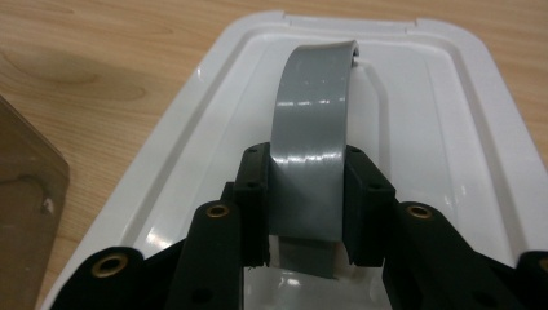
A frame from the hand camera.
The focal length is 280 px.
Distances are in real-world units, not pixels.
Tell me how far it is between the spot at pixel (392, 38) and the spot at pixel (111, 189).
21.2 cm
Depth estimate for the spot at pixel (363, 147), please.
15.9 cm
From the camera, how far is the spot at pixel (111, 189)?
15.2 cm
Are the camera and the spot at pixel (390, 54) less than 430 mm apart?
yes
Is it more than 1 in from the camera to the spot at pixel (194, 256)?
yes
